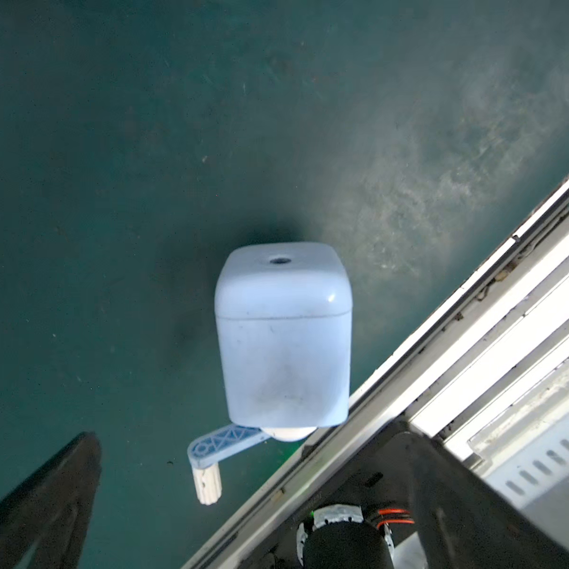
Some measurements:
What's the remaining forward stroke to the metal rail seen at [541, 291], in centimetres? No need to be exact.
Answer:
about 10 centimetres
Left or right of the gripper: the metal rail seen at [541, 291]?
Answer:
right
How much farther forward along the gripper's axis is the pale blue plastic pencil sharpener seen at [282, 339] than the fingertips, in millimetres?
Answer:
about 31 millimetres
